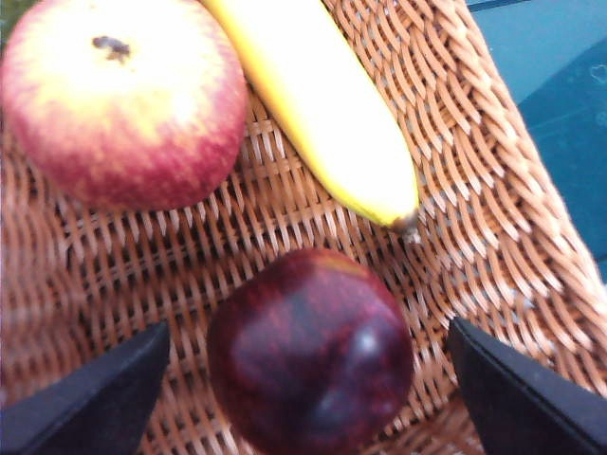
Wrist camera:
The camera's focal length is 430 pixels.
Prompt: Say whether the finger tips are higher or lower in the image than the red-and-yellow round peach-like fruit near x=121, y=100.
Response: lower

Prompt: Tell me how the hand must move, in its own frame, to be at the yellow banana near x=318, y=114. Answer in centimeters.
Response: right: 0.2cm; up: 5.6cm; forward: 5.0cm

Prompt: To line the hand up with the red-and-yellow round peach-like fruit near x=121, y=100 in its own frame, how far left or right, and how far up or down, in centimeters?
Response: left: 5.0cm; up: 6.3cm

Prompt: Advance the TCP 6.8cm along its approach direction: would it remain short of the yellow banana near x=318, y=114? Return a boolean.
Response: false

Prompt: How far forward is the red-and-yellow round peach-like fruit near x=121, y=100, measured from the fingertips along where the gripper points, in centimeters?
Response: ~1.2cm

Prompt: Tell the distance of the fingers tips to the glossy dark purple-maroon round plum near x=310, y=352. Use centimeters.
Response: ~1.7cm

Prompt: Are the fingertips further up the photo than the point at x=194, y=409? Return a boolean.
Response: true

